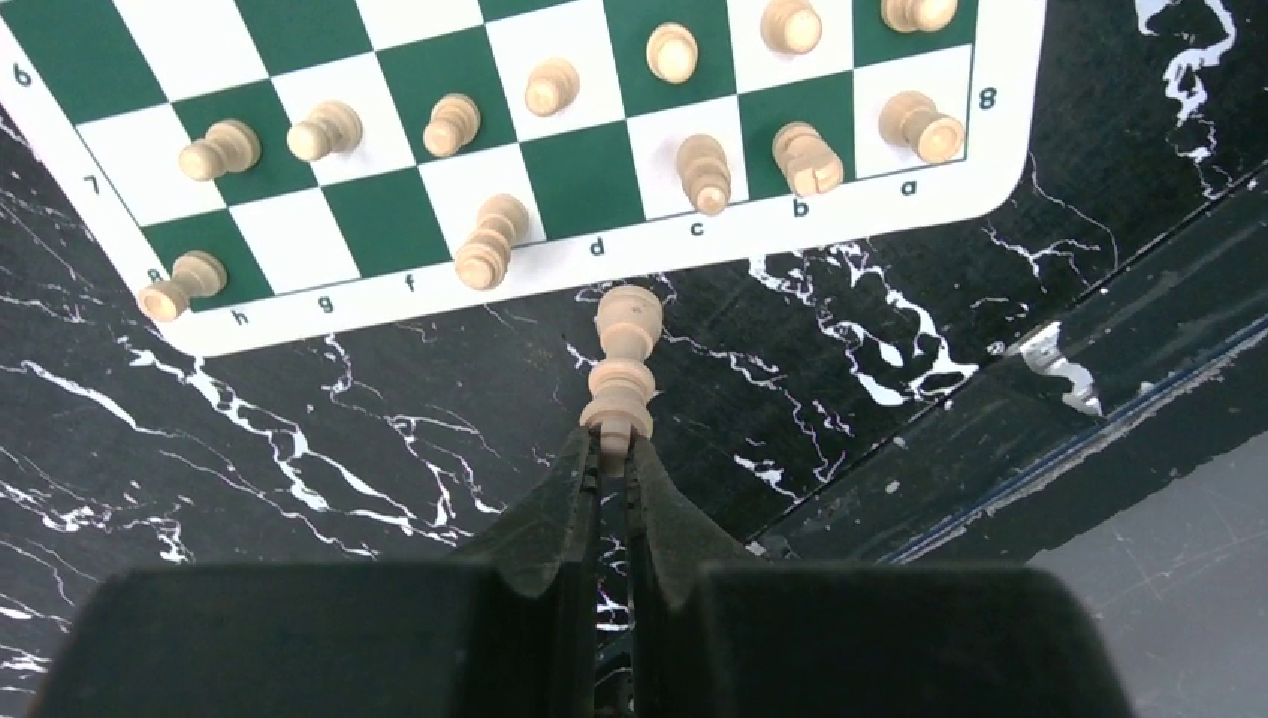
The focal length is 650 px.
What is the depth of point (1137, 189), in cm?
22.5
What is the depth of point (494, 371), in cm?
27.2
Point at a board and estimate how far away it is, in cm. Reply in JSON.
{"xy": [332, 232], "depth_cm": 23.7}
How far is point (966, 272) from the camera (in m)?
0.244
